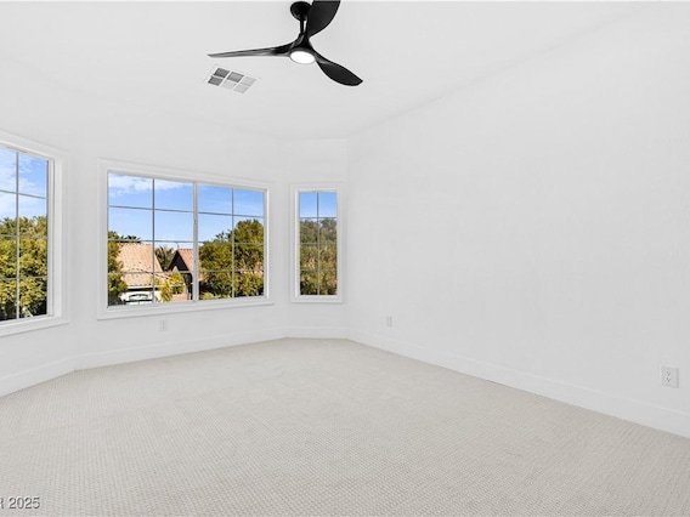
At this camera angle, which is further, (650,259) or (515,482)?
(650,259)

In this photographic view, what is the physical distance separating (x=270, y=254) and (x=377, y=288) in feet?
5.05

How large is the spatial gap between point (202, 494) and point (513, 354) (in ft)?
8.67

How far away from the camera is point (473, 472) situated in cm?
213

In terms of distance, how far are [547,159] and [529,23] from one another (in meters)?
1.01

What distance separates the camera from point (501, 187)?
3621 mm

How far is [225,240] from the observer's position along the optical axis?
528 centimetres

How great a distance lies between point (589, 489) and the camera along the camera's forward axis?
1.95 meters

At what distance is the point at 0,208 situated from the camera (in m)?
3.56

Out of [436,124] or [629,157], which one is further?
[436,124]

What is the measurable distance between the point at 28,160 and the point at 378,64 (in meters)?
3.24

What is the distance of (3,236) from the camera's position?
3.58 m

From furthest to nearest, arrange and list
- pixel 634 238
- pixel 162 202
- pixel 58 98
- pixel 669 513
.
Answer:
pixel 162 202
pixel 58 98
pixel 634 238
pixel 669 513

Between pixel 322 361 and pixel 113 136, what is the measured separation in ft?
10.5

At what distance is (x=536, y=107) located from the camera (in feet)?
11.0

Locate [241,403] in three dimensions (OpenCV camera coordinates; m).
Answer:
(-0.79, 1.11, 3.18)

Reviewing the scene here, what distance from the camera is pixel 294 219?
5.69 meters

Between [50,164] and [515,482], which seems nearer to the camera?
[515,482]

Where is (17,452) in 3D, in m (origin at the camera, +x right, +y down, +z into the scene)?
(-1.87, 1.11, 2.43)

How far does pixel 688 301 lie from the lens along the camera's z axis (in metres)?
2.51

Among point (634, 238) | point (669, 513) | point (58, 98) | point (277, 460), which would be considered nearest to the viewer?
point (669, 513)

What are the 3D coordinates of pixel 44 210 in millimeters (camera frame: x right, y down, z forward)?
(-2816, -451, 3965)

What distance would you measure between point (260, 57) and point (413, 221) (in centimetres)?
223
